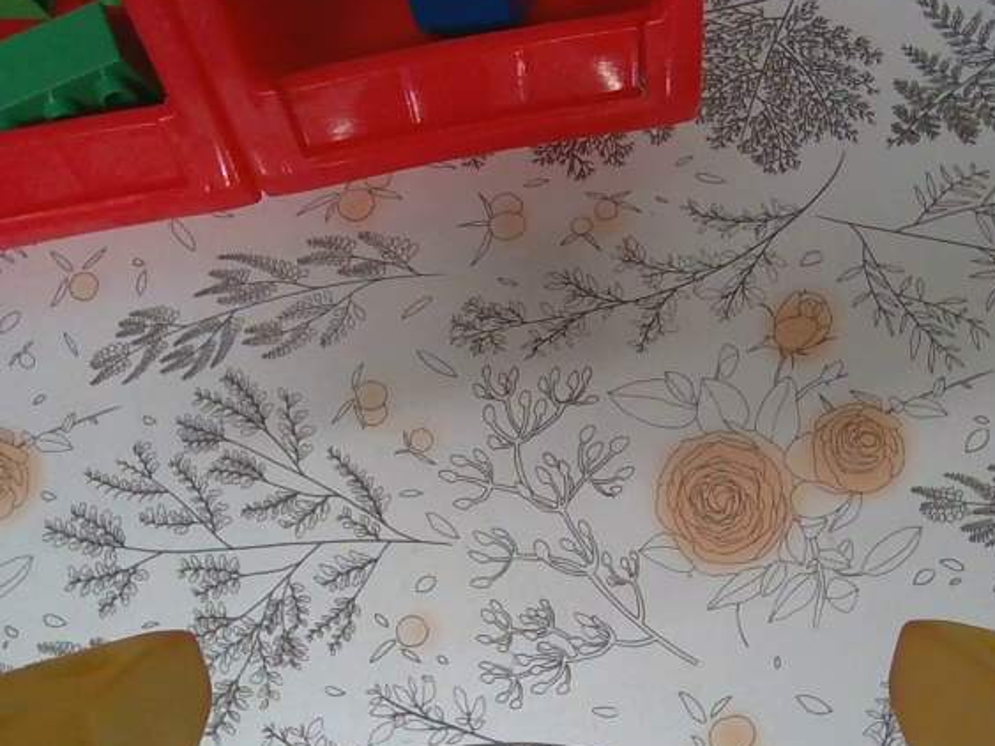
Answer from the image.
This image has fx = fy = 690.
Prompt: Would moving the green block at pixel 64,69 a bit to the right, as the camera sees it, bring it sideways closer to the blue block at pixel 449,4?
Response: yes

Prompt: If the photo were mistakenly rotated 180 degrees and then flipped top-to-bottom, which side of centre would the green block at pixel 64,69 be on, left or right?
Response: right

